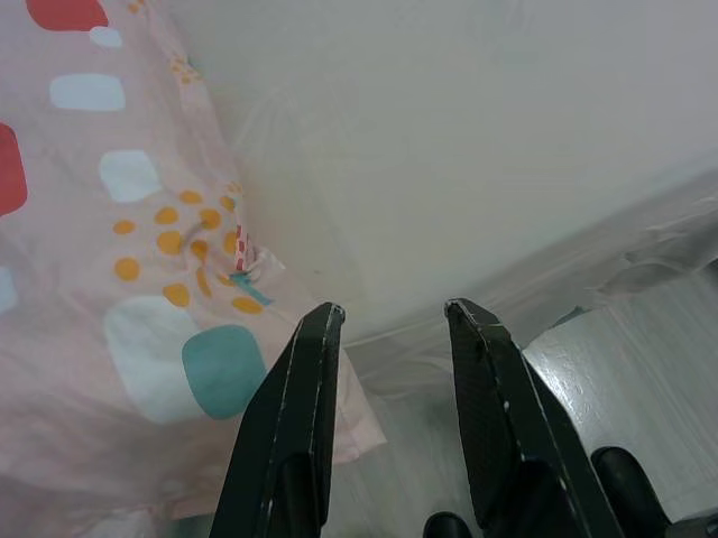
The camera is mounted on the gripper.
Distance (the surface at (63, 444), the surface at (607, 130)) (centimeters)	40.2
the surface at (543, 100) observed depth (centimeters)	35.4
extra camera distance the surface at (607, 130) compared to the surface at (63, 444) (centimeters)	10.6
